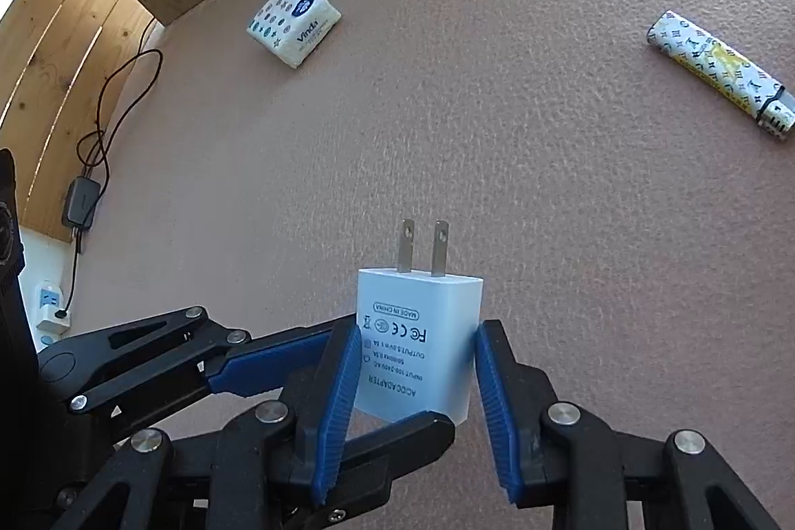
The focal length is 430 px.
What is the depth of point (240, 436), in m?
0.07
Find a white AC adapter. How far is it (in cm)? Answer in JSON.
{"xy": [417, 344], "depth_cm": 11.7}
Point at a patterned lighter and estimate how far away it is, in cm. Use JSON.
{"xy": [722, 73], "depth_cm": 14.2}
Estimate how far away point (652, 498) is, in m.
0.06
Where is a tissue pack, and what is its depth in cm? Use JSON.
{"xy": [292, 25], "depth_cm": 27.3}
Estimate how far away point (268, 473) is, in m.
0.07
